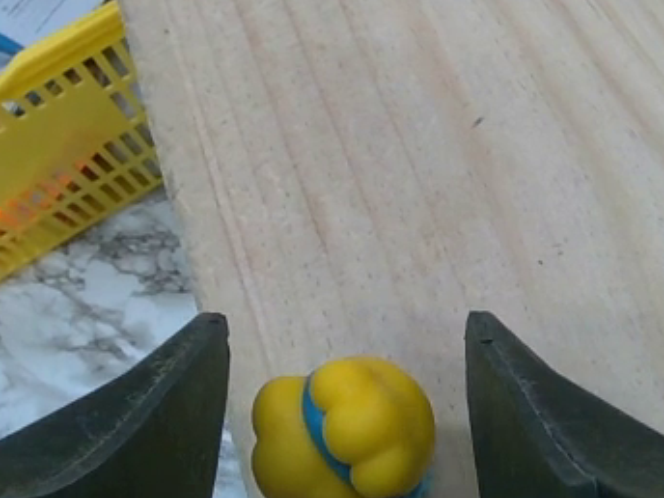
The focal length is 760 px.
Q1. Is the yellow toy @ (344, 433) within a radius of 20mm around the gripper fingertips? Write 1 for yes and 0 for no.
A1. 0

